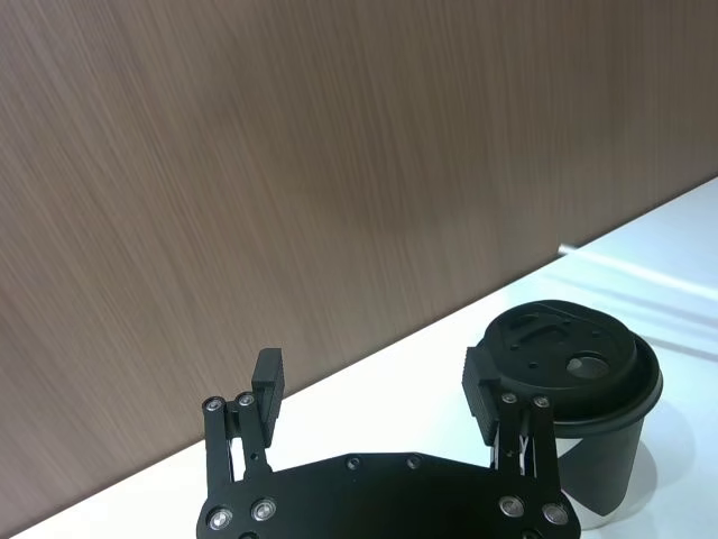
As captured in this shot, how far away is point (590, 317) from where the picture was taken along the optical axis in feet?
0.764

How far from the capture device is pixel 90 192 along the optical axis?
305mm

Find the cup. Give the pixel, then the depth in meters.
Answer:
[582,370], 0.203 meters

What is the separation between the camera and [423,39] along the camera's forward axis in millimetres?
374

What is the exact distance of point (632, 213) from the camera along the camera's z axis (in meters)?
0.557

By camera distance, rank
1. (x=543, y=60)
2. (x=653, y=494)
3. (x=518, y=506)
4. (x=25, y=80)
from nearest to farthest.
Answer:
(x=518, y=506) → (x=653, y=494) → (x=25, y=80) → (x=543, y=60)

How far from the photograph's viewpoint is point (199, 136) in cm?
32.4

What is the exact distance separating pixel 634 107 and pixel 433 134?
275mm

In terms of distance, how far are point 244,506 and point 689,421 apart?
0.300 meters

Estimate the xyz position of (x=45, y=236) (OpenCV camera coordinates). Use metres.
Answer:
(-0.216, -0.025, 0.302)

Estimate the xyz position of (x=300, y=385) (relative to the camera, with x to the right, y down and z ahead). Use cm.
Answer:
(-5.6, 10.9, 42.5)

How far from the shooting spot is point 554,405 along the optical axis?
7.78 inches

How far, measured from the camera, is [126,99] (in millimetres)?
298

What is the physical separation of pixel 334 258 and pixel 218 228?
0.106 meters

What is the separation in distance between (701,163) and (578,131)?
0.804 feet

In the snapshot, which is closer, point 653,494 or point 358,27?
point 653,494

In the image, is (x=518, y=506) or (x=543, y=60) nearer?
(x=518, y=506)

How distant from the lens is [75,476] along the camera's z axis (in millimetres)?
361
